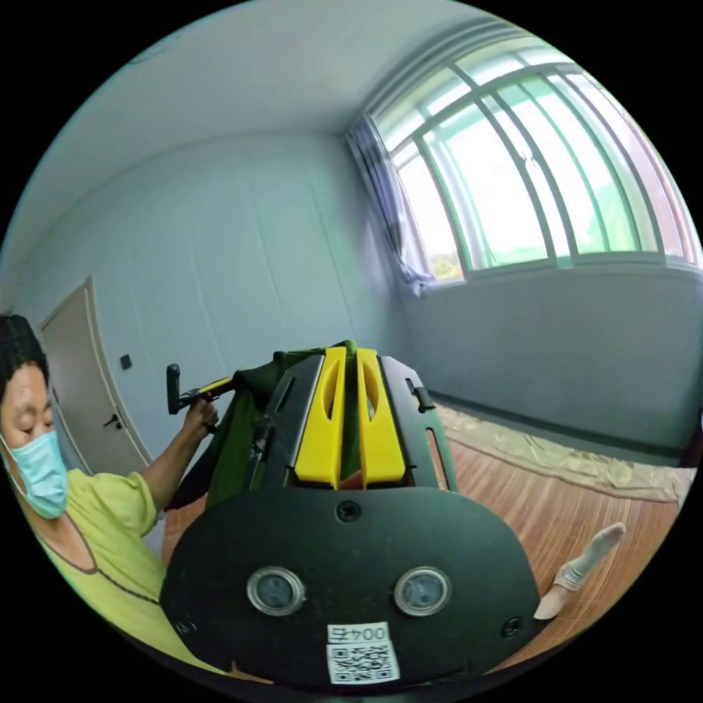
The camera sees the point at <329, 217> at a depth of 169 centimetres.
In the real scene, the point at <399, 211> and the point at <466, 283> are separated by 92 centimetres, point to point.
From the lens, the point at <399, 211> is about 163 centimetres away.
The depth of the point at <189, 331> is 134 centimetres.
